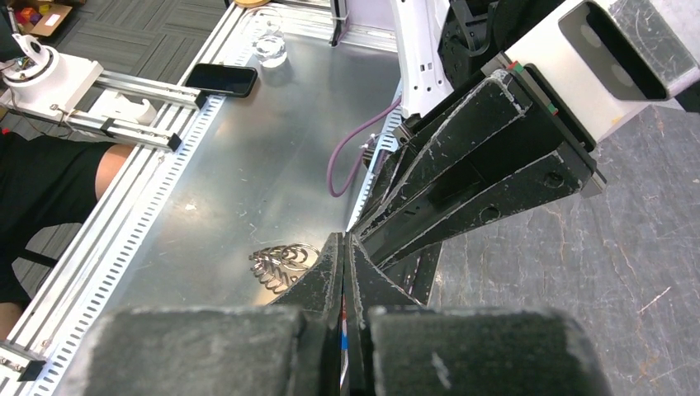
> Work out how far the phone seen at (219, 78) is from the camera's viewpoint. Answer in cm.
75.3 centimetres
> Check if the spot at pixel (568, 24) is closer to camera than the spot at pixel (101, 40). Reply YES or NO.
YES
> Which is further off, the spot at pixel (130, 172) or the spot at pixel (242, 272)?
the spot at pixel (130, 172)
